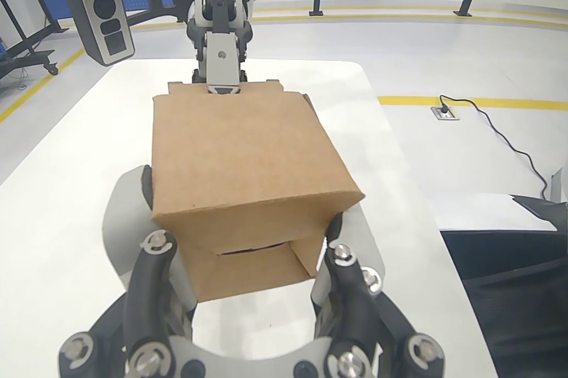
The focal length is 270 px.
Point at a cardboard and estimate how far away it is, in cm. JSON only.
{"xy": [252, 182], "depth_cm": 11.1}
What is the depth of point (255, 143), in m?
0.127
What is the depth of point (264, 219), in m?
0.111
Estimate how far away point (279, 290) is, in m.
0.260
